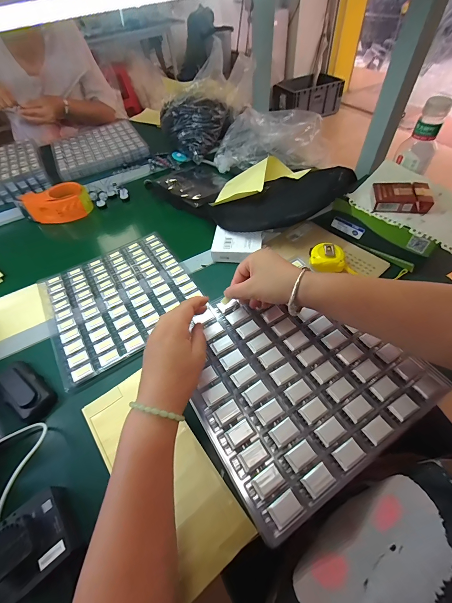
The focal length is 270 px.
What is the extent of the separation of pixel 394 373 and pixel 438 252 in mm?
243

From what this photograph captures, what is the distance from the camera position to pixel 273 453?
0.955ft

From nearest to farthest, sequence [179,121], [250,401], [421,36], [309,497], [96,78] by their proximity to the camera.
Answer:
[309,497] → [250,401] → [421,36] → [179,121] → [96,78]

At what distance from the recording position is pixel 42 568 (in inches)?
10.83

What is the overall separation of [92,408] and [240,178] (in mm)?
529

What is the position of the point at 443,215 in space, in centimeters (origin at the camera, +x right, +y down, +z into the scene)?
(37.0, -14.6, 46.0)

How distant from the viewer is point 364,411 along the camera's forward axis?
0.307m

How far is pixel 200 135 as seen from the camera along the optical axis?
0.776 meters

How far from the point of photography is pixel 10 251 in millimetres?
630

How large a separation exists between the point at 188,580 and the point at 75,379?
28.8 centimetres

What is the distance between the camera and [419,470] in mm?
263

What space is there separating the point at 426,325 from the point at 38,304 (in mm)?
603

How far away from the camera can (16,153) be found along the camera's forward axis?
80.7cm

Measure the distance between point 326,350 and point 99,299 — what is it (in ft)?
1.319

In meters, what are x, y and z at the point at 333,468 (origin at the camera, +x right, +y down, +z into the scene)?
(0.110, 0.172, 0.279)

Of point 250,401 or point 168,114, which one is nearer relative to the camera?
point 250,401

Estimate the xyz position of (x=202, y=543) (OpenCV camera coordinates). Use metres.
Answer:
(-0.026, 0.262, 0.294)

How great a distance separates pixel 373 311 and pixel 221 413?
0.677 feet

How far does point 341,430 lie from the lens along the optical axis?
0.299m

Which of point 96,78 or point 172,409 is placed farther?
point 96,78

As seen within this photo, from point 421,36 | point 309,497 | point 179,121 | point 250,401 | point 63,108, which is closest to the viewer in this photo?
point 309,497

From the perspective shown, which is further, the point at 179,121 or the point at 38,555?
the point at 179,121

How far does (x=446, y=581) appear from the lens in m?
0.189
